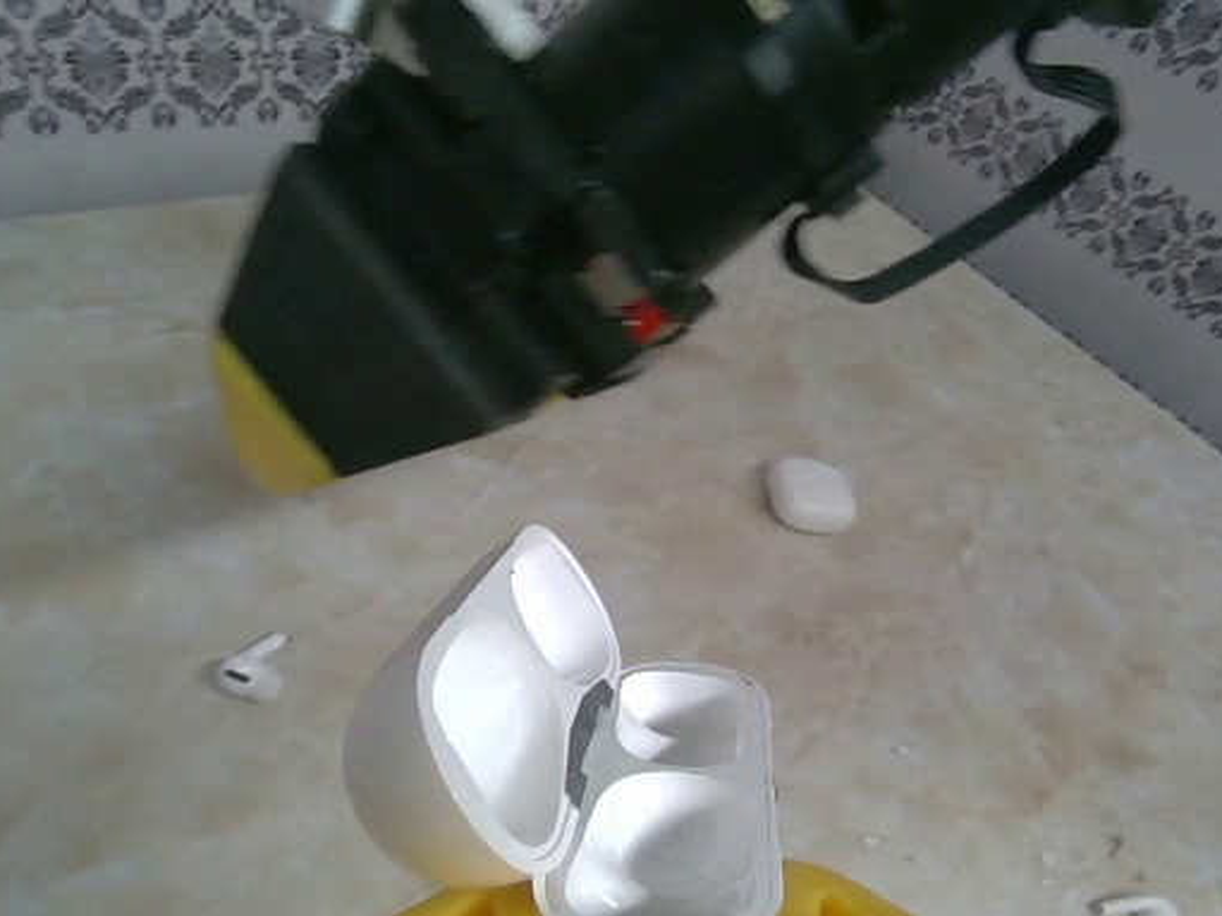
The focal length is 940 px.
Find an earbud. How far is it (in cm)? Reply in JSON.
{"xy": [249, 673], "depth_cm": 34.0}
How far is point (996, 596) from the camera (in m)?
0.502
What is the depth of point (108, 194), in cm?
52.4
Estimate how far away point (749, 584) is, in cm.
45.7
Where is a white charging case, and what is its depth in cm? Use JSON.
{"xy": [654, 811], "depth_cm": 8.3}
